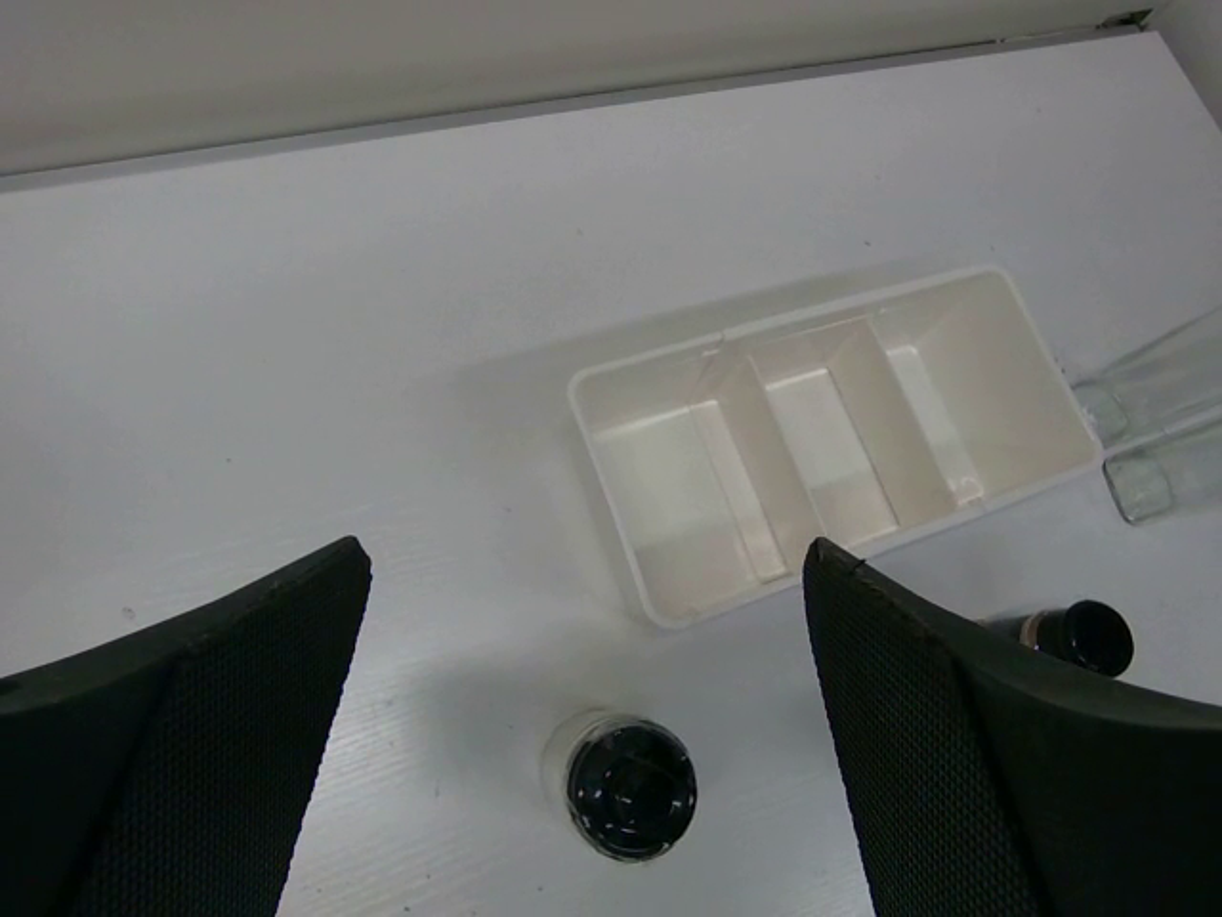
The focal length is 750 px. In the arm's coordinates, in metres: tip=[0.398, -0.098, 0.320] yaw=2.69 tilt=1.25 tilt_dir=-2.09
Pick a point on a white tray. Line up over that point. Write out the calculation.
White tray: at (867, 421)
Going straight down, the gripper lands at: (506, 679)
Error right in the image ≈ 0.230 m
Error up in the image ≈ 0.168 m
Image right, in the arm's axes = (cos(yaw), sin(yaw)) = (cos(2.69), sin(2.69)) = (-0.900, 0.436)
Image up, in the arm's axes = (-sin(yaw), cos(yaw)) = (-0.436, -0.900)
Move = error right * image right + error up * image up = 0.230 * (-0.900, 0.436) + 0.168 * (-0.436, -0.900) = (-0.280, -0.051) m
Target = tip + move = (0.398, -0.098) + (-0.280, -0.051) = (0.118, -0.149) m
Distance to move = sqrt((-0.280)^2 + (-0.051)^2) = 0.285 m
Already lined up (within 0.02 m)? 0.285 >= 0.02, so no
